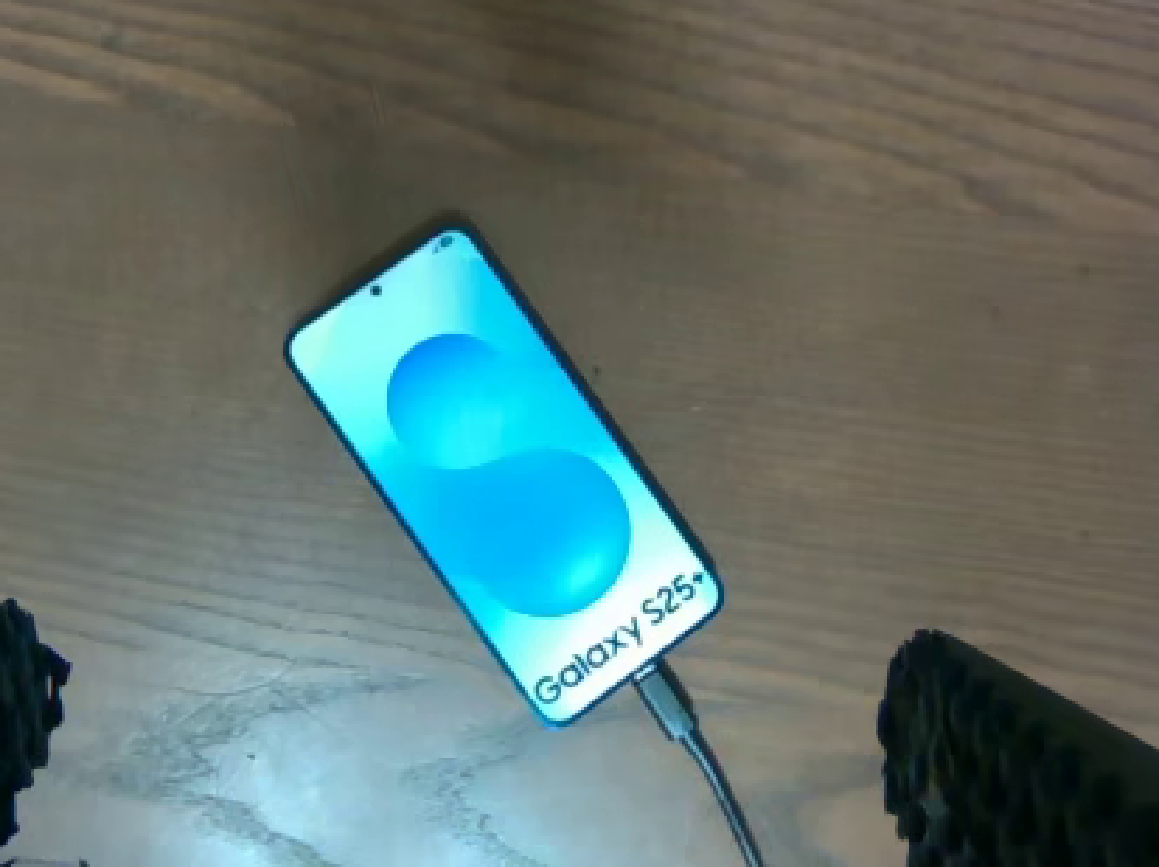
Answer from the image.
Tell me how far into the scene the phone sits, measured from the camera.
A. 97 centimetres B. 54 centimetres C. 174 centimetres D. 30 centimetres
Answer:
D.
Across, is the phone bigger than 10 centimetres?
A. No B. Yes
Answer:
A.
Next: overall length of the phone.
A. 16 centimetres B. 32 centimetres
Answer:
A.
